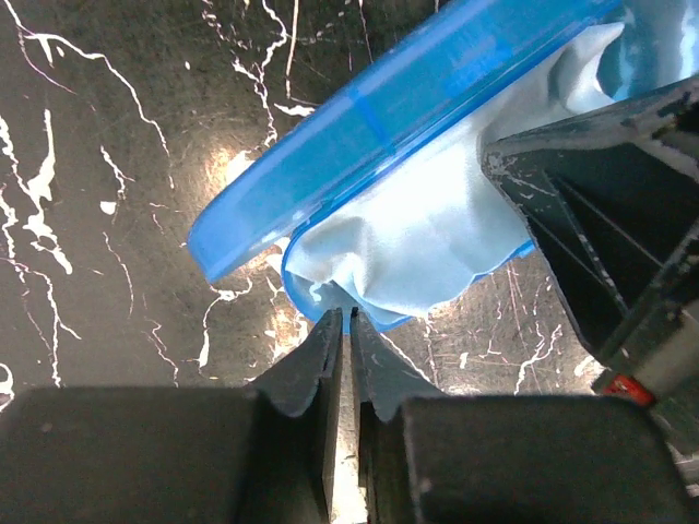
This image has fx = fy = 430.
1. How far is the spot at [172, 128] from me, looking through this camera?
16 cm from the camera.
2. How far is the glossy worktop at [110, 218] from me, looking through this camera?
17 cm from the camera.
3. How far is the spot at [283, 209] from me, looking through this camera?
11 cm from the camera.
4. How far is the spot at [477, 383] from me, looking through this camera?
20 cm from the camera.
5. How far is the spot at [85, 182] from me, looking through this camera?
16 cm from the camera.
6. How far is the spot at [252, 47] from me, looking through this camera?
15 cm from the camera.
